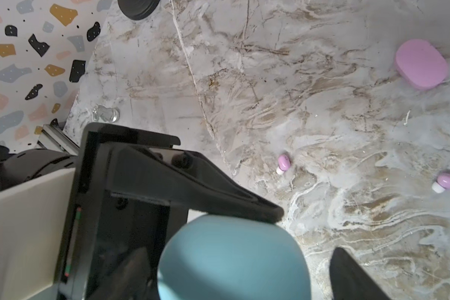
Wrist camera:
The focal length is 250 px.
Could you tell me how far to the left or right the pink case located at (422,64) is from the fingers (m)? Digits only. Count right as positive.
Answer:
0.222
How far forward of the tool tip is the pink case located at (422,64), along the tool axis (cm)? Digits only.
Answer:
23.2
